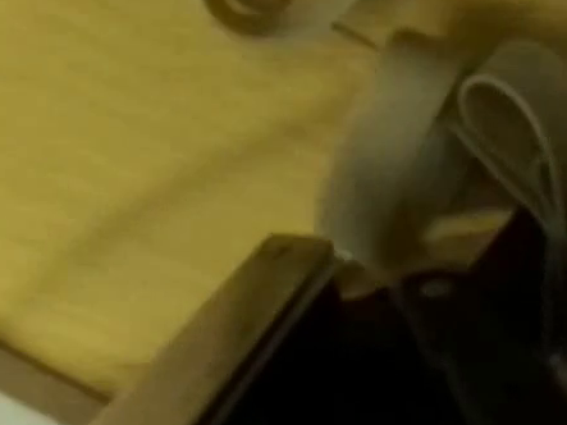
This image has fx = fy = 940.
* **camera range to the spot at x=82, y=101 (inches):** 6.9
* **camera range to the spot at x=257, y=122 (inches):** 7.0
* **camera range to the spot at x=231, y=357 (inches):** 4.4
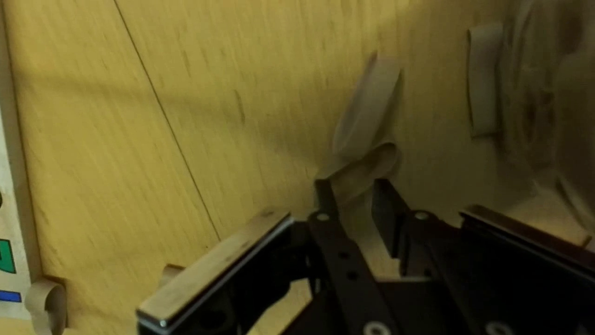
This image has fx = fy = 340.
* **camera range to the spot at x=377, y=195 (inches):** 6.6
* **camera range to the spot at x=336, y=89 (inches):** 6.9
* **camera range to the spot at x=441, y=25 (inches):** 6.4
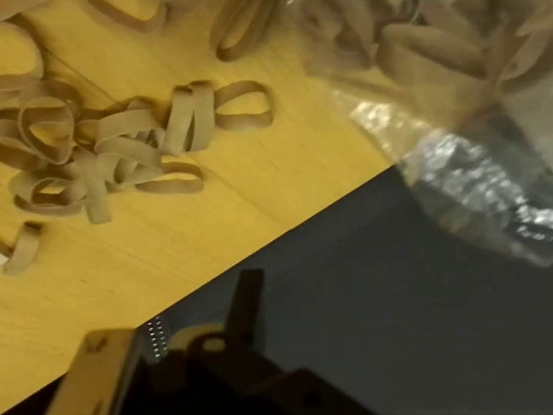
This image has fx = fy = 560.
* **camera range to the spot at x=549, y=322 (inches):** 17.5
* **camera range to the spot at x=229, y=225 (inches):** 19.2
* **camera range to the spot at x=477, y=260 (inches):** 19.3
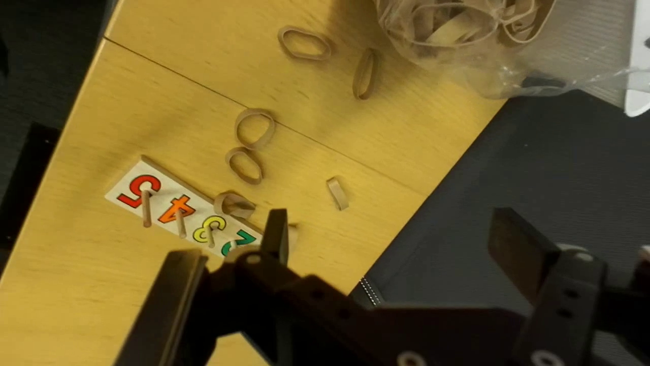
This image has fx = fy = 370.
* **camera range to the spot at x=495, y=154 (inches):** 21.9
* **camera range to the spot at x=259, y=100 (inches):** 14.7
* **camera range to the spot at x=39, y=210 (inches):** 13.7
